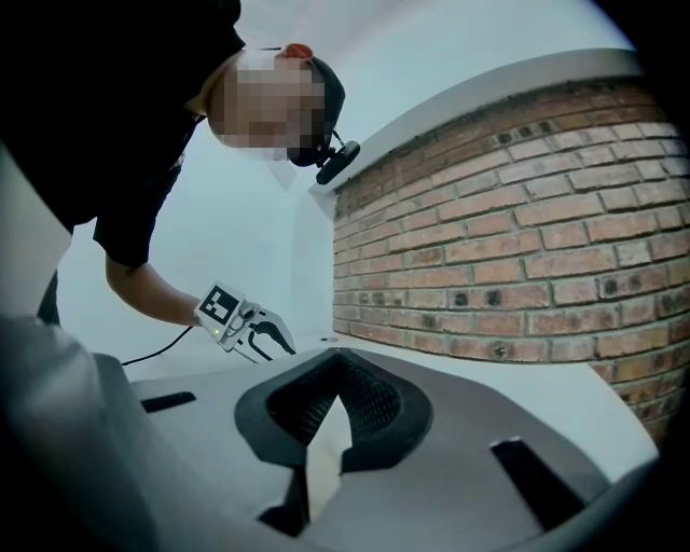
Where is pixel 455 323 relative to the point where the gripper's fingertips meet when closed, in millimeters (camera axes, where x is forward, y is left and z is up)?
(246, -290, -80)

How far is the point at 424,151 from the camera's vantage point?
445mm

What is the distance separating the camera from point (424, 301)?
42.5 cm

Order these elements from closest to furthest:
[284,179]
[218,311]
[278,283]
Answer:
[218,311] → [278,283] → [284,179]

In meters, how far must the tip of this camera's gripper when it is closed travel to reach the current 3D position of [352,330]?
0.55

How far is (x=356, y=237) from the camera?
2.175 feet

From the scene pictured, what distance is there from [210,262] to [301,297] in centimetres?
38.9

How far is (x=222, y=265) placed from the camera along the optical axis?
0.55 meters

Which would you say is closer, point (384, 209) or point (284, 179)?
point (384, 209)

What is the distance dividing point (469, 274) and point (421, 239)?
0.552 ft

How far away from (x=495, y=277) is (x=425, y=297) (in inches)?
7.32

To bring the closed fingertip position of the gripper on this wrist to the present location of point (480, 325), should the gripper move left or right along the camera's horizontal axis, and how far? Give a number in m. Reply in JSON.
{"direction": "right", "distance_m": 0.330}

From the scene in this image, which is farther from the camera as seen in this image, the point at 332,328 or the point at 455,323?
the point at 332,328

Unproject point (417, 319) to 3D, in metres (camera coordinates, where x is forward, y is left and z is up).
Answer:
(0.431, -0.214, -0.139)

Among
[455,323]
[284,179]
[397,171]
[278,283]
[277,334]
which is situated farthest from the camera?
[284,179]

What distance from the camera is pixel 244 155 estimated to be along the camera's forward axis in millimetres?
652

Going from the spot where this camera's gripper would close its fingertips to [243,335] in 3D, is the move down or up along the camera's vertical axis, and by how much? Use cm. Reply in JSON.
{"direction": "down", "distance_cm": 6.5}

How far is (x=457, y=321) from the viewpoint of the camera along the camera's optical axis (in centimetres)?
34.8

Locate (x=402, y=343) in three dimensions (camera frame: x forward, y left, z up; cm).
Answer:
(45.5, -18.2, -22.0)

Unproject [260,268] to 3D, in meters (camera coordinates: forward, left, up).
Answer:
(0.617, 0.332, 0.009)

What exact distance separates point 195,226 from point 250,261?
277 mm

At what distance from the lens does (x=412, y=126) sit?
1.278 ft

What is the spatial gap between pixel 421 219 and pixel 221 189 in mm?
818

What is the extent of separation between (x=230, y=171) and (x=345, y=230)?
2.053 ft

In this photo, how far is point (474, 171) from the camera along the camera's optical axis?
0.33 meters

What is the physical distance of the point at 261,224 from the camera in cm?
65.4

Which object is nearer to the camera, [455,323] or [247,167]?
[455,323]
